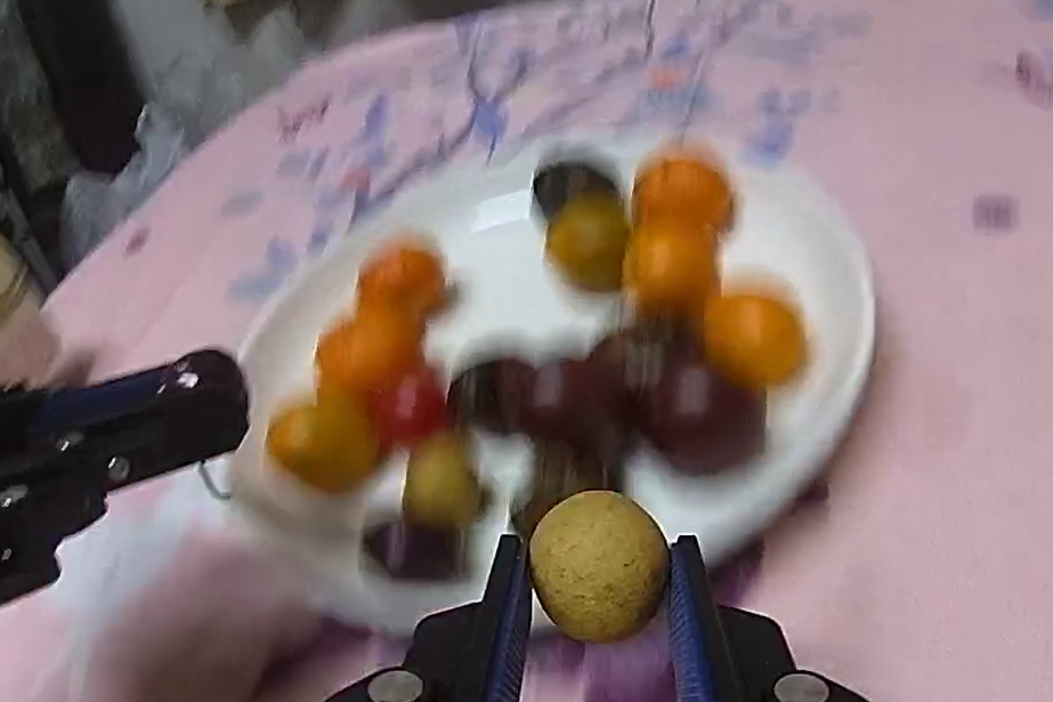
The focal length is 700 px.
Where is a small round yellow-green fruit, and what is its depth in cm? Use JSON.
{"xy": [598, 548], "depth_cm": 11.5}
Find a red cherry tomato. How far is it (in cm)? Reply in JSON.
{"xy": [408, 409], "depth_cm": 23.5}
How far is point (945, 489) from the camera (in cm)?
20.0
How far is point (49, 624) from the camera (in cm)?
23.0
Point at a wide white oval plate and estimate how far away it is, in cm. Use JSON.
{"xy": [788, 233], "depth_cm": 27.8}
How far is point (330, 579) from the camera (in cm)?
19.2
